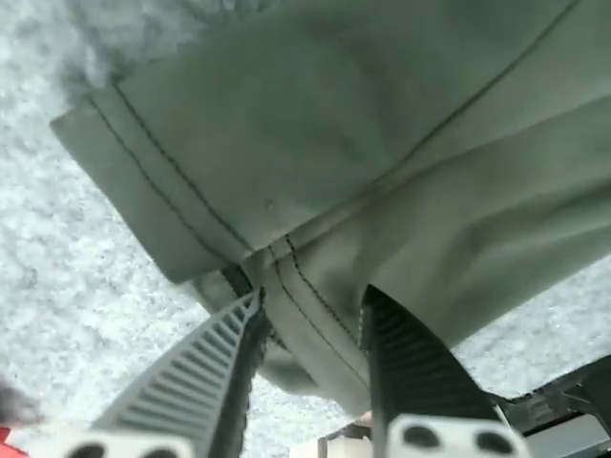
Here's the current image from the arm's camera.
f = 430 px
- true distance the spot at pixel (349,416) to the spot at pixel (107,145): 6.5 inches
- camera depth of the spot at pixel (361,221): 5.8 inches
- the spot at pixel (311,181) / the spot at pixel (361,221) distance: 1.3 inches
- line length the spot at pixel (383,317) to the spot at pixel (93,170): 3.3 inches
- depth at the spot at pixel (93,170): 4.3 inches
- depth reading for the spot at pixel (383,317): 4.4 inches
